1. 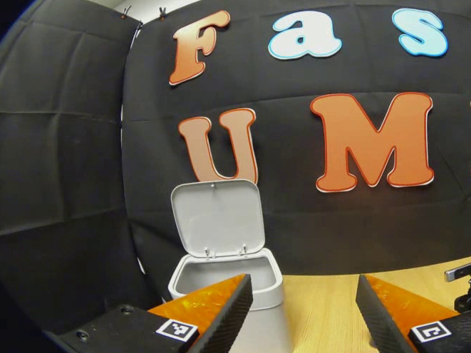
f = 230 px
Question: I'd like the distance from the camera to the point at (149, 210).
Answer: 93.4 cm

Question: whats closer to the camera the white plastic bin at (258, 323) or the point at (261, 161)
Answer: the white plastic bin at (258, 323)

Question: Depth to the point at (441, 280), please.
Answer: 45.9 cm

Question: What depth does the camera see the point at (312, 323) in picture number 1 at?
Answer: 52.1 cm

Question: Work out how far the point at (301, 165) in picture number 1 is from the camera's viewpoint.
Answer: 68.8 cm

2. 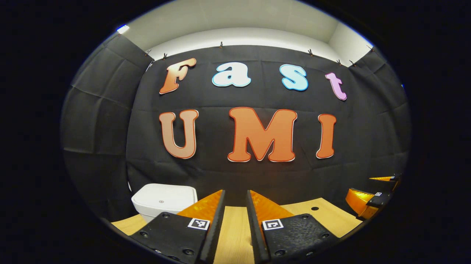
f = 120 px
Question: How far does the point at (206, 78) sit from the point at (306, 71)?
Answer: 72.0 cm

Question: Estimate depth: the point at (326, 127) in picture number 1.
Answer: 61.7 cm

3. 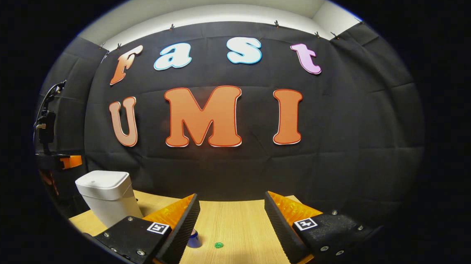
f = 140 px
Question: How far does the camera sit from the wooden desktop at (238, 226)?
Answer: 43.3 cm

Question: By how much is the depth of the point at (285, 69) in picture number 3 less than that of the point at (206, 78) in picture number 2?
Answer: 13.3 cm

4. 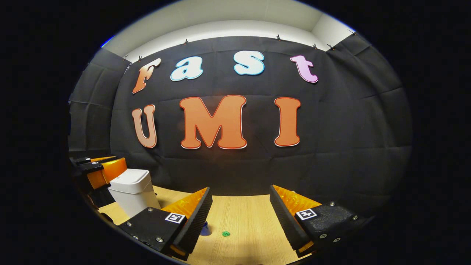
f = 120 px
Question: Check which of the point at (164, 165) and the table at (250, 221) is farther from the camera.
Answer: the point at (164, 165)

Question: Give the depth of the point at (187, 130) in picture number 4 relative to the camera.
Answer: 61.1 cm

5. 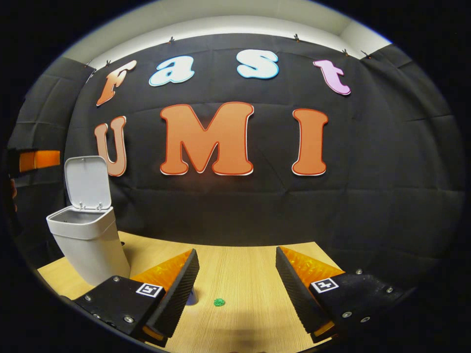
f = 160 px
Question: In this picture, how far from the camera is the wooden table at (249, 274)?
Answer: 46.1 cm

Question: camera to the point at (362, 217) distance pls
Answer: 58.3 cm

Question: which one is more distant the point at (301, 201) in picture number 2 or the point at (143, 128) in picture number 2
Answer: the point at (143, 128) in picture number 2

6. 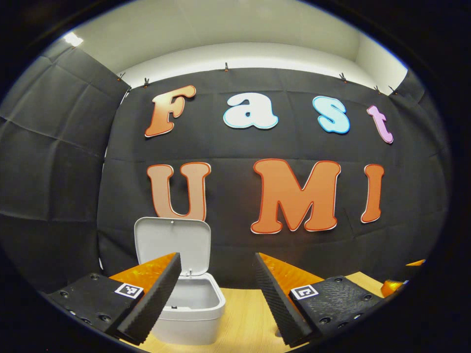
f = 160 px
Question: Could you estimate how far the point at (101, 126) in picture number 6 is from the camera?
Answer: 64.2 cm

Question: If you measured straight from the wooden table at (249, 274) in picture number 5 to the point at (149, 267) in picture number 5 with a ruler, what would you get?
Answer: 38.6 cm

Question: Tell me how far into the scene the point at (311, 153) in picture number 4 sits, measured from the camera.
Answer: 60.6 cm

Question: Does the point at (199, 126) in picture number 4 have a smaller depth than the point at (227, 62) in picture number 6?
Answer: yes

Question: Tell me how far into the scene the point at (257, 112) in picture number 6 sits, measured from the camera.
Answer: 69.5 cm

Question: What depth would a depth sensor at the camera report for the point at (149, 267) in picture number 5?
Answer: 43.9 cm

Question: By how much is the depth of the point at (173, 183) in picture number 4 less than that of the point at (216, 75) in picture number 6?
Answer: 11.0 cm

